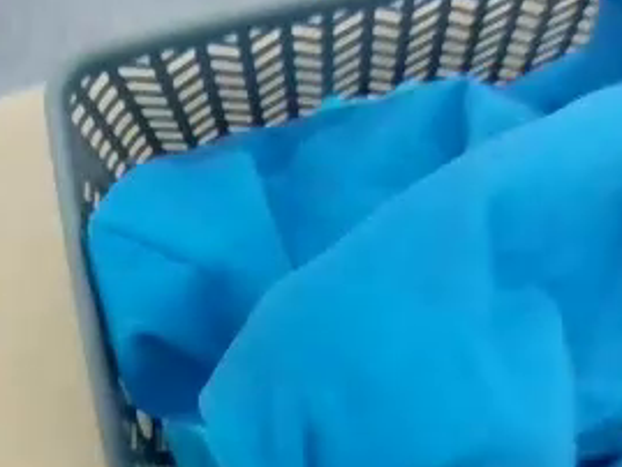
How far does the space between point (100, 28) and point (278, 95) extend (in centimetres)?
115.6

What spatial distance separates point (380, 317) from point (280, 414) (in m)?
0.03

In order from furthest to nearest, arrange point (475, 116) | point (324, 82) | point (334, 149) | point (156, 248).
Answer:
point (324, 82) → point (334, 149) → point (475, 116) → point (156, 248)

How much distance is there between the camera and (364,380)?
19.4cm

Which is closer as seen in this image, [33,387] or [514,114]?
[514,114]

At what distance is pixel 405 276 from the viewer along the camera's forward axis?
0.686 ft

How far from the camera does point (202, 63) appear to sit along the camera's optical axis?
340 millimetres

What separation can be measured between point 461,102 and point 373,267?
0.13 metres

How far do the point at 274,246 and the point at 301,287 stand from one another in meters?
0.09

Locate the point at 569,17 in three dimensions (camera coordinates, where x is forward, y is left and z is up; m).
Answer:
(0.373, -0.122, 0.102)

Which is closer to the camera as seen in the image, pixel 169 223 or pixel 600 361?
pixel 600 361

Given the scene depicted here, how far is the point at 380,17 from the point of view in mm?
340

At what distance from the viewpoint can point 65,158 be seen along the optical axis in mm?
304

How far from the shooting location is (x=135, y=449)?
28.7 cm

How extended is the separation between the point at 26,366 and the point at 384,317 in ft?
0.88

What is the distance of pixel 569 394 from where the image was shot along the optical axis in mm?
216

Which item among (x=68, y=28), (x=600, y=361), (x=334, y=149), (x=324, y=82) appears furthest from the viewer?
(x=68, y=28)

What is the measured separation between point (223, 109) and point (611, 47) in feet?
0.57

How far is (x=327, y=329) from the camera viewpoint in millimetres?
203

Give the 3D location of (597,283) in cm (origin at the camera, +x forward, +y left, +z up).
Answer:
(25.3, -9.0, -1.3)

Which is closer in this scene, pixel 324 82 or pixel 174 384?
pixel 174 384

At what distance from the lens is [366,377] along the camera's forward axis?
0.19 m

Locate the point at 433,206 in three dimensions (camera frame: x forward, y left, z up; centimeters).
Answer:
(22.4, -3.3, 0.8)
